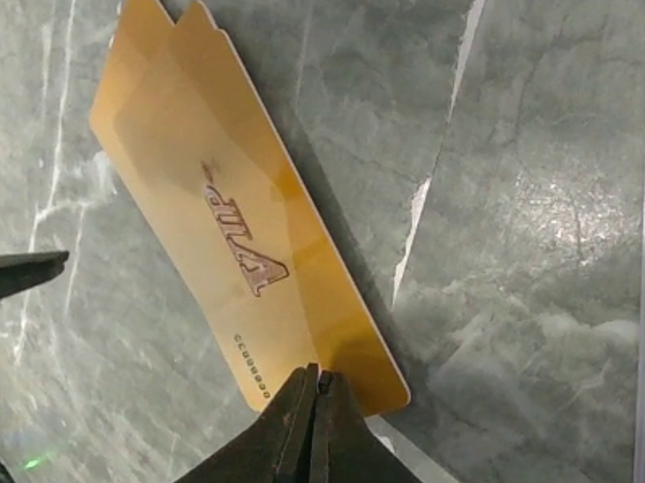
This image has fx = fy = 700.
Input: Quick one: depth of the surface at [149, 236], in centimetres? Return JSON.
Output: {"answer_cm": 20.4}
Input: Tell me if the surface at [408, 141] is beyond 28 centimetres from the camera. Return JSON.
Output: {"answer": false}
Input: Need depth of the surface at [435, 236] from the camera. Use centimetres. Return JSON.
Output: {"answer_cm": 12.5}
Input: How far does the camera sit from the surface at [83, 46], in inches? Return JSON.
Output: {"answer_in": 8.0}
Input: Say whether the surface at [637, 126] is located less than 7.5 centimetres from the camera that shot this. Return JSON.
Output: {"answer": false}
